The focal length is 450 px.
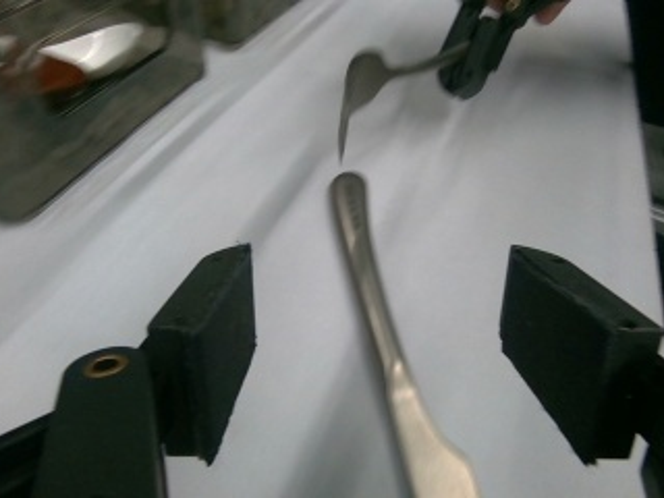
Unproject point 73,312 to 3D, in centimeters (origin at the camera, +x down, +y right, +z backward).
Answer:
(2.4, -9.7, -17.0)

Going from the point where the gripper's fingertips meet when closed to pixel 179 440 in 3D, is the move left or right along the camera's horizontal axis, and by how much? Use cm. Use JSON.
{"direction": "left", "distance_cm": 3.6}

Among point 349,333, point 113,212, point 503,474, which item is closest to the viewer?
point 503,474

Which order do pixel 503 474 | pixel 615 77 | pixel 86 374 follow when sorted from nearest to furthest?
pixel 86 374
pixel 503 474
pixel 615 77

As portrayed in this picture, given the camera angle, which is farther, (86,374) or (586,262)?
(586,262)

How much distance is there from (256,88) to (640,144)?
0.244 meters

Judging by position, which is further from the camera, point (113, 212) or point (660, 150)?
point (660, 150)

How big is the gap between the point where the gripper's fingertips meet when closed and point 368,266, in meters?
0.079

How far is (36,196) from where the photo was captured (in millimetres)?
192

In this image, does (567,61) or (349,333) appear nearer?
(349,333)

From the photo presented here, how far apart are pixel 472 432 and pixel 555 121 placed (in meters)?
0.218

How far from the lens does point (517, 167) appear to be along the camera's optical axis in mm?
252

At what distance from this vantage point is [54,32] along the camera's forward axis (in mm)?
271

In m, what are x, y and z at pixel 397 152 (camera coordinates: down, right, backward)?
(-0.054, 0.036, -0.250)

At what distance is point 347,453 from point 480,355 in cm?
6.5

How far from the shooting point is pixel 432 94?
29.2 centimetres

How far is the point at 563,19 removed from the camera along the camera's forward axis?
39.0cm

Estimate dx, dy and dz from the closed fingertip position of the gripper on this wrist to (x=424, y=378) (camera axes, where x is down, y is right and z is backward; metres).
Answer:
(0.040, 0.022, -0.053)

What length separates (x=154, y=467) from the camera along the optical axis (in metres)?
0.049

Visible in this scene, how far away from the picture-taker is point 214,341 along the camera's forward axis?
0.073 metres

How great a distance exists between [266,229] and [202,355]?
5.47 inches

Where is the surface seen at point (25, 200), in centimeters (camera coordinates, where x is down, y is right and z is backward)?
(-2.0, -12.8, -18.9)

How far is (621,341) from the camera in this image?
65 mm

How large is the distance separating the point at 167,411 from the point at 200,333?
0.048ft

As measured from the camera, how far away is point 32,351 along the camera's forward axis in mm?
159

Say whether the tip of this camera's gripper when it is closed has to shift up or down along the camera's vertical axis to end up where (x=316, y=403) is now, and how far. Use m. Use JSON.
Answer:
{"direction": "down", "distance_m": 0.046}
